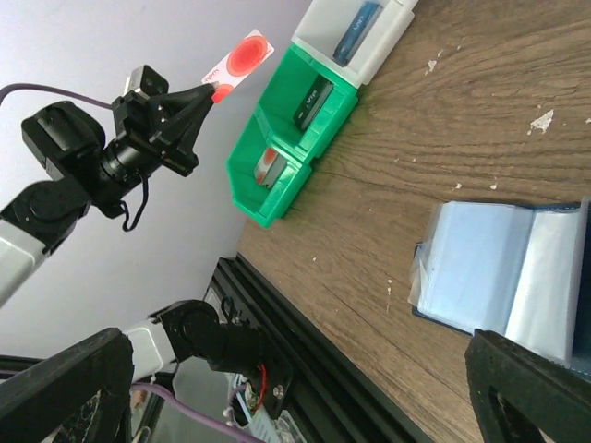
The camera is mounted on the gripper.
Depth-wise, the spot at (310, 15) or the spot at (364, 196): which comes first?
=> the spot at (364, 196)
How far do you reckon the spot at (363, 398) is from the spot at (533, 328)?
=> 0.173 metres
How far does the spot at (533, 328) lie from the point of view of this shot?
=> 0.227 metres
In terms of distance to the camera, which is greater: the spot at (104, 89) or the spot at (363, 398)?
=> the spot at (104, 89)
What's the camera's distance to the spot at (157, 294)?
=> 0.745 metres
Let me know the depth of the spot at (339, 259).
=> 0.432 metres
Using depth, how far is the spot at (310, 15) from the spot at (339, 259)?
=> 0.385 metres
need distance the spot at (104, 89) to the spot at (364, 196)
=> 0.504 metres
